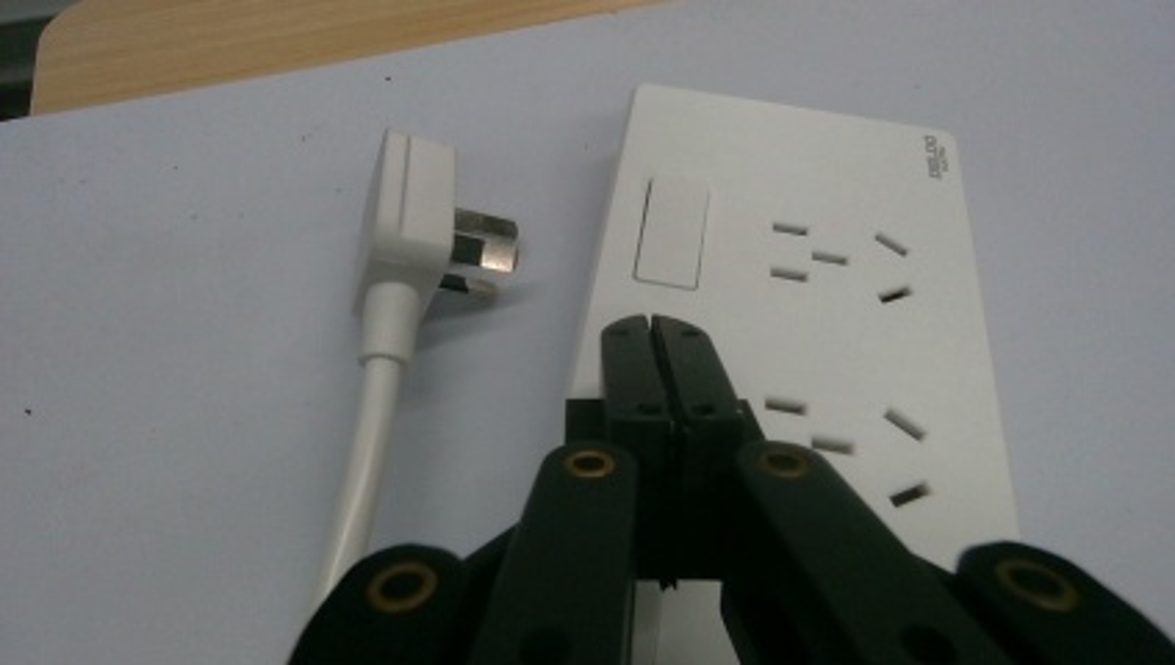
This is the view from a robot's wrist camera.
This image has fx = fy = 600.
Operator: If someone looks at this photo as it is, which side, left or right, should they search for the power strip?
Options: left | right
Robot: right
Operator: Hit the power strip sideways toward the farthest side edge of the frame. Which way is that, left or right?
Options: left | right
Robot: left
